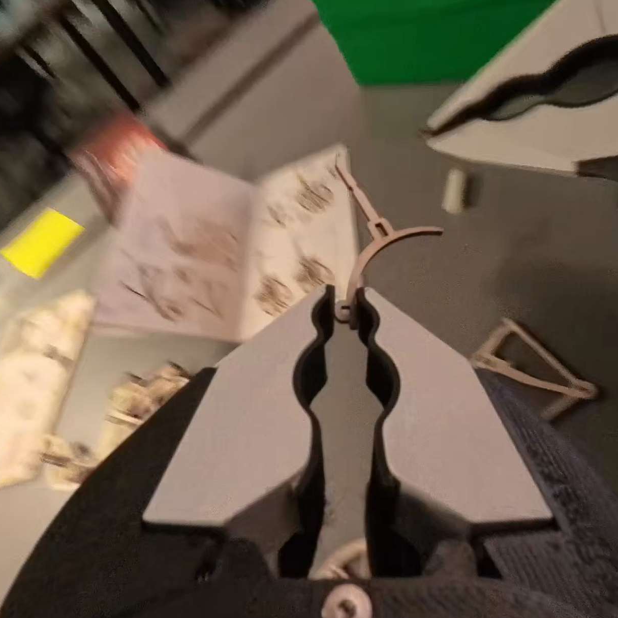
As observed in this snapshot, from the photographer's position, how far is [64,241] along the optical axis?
0.499 meters

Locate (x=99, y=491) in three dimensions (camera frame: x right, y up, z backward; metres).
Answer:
(-0.034, -0.031, -0.071)

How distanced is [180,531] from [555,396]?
15.8 centimetres

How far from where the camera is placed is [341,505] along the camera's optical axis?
181 mm

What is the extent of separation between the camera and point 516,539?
5.7cm

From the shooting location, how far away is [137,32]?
14.150 feet

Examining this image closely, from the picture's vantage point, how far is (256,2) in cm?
189.1

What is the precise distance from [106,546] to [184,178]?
0.317m

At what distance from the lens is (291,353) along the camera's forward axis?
101 mm

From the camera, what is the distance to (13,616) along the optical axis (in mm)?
55

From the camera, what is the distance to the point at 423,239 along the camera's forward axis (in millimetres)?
246

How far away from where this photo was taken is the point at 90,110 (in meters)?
3.272

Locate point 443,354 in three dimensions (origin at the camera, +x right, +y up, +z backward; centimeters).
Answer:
(3.4, -1.2, -9.7)

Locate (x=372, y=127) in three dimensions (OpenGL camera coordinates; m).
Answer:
(0.054, 0.145, -0.337)

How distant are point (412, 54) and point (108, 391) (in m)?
0.340
